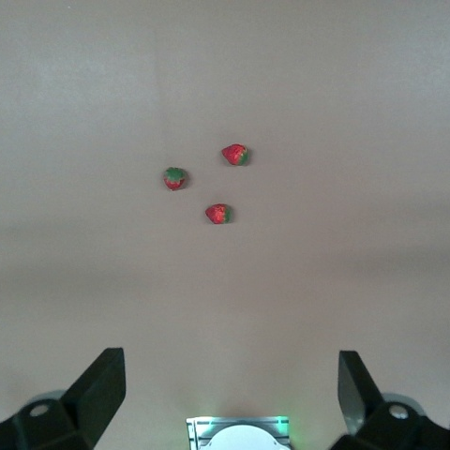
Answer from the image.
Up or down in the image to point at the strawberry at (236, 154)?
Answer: up
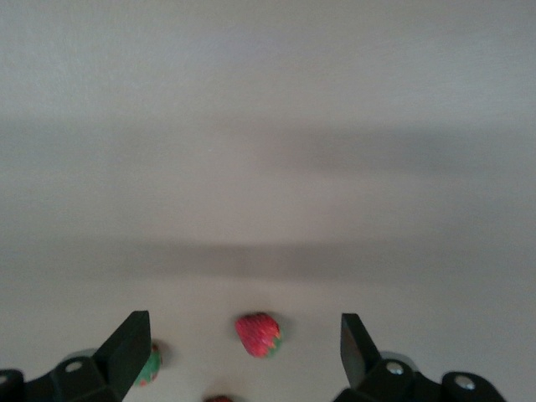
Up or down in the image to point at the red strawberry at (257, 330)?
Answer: down
